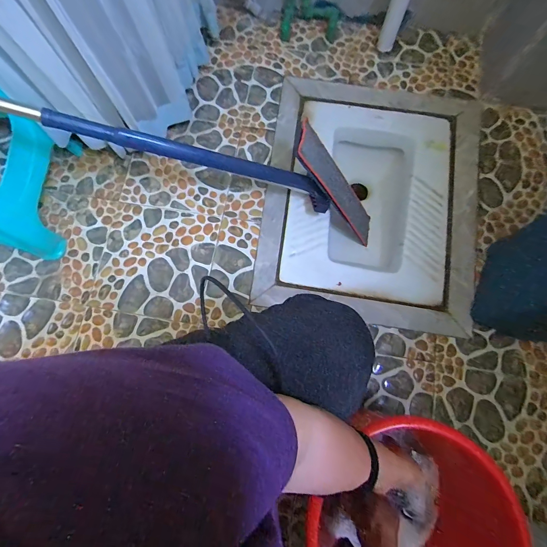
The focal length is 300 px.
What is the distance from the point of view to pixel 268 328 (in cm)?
40.0

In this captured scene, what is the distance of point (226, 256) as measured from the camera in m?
0.827

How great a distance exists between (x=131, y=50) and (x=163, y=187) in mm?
330

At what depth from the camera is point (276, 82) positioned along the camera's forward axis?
976mm

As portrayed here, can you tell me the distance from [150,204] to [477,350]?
1003mm

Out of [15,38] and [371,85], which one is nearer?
[15,38]

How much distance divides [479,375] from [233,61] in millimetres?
1213

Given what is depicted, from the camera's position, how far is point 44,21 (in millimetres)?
546

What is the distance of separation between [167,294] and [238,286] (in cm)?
19.1

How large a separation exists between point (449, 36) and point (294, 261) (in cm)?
100.7

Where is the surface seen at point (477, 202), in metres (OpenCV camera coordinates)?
(0.618, -0.214, 0.897)

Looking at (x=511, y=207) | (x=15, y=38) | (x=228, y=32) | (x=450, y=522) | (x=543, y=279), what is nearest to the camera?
(x=15, y=38)

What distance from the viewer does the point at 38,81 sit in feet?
2.141

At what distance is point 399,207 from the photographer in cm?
97.0

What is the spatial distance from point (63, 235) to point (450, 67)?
1.347m

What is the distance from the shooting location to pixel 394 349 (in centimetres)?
79.5

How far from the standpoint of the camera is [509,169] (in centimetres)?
96.5

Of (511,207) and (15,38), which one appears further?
(511,207)

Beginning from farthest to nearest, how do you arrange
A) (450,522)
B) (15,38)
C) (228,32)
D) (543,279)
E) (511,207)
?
(228,32) > (511,207) > (543,279) > (450,522) > (15,38)

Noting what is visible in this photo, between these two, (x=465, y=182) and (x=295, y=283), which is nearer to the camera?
(x=295, y=283)

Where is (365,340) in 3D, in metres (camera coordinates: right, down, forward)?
(0.114, 0.084, 0.370)

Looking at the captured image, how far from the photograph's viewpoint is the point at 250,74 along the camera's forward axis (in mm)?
982

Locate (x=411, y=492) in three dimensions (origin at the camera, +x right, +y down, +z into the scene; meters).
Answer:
(0.283, 0.450, 0.610)
